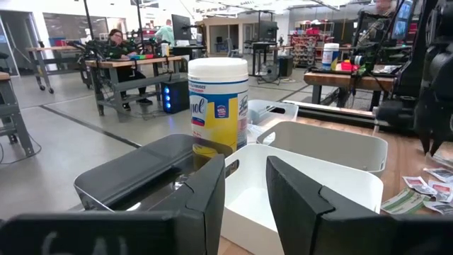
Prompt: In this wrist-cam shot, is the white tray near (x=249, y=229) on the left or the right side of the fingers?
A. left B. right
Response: B.

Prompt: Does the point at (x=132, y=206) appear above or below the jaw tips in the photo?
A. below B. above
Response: A.

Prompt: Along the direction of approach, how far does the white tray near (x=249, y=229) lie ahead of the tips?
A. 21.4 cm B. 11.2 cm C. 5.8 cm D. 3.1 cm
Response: B.

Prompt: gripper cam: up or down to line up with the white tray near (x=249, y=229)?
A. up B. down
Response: B.

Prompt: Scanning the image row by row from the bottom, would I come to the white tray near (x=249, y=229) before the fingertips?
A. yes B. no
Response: A.

